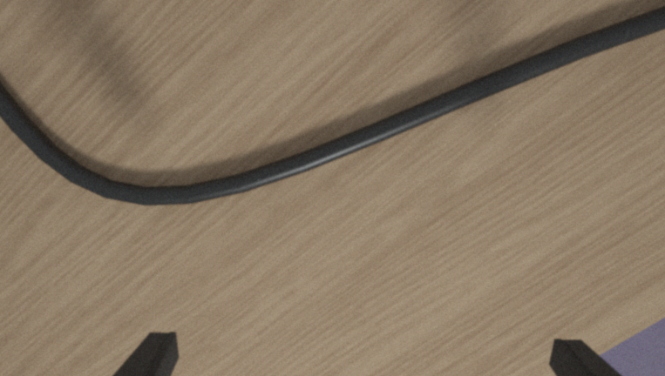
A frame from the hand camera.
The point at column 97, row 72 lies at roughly 0.137 meters from the camera.
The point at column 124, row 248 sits 0.159 meters from the camera.
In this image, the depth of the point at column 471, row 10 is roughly 0.135 meters.
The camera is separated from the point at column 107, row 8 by 0.131 meters.
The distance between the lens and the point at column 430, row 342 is 0.178 meters.
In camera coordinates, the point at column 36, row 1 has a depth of 0.129 meters.
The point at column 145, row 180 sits 0.150 meters from the camera.
